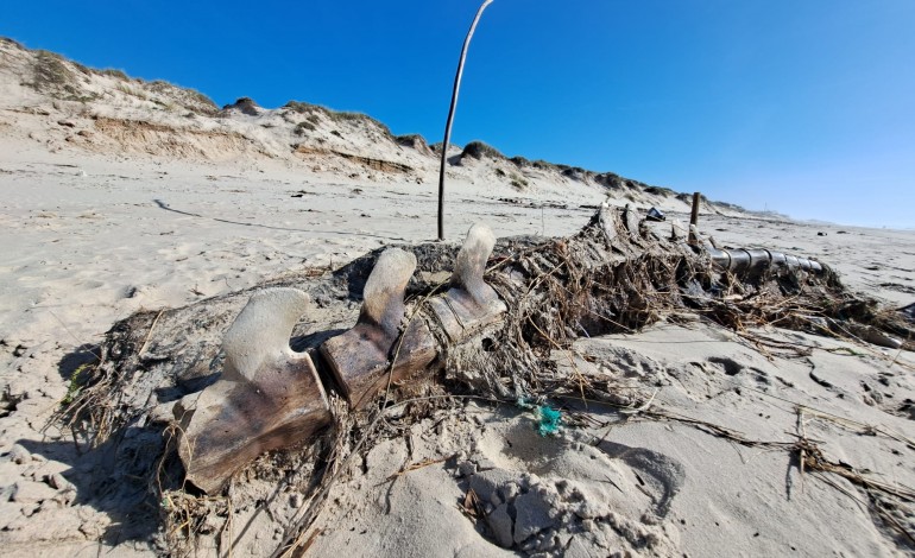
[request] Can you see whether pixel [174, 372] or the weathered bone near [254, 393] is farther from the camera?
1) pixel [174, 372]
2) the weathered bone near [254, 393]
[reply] 1
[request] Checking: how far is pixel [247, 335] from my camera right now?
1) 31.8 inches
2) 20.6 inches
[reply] 1
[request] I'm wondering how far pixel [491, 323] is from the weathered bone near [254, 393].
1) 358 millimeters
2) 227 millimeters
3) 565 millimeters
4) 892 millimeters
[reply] 3
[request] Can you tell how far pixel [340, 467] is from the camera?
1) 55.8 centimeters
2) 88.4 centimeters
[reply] 2
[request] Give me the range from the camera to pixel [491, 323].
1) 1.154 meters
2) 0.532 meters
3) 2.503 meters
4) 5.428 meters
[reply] 1
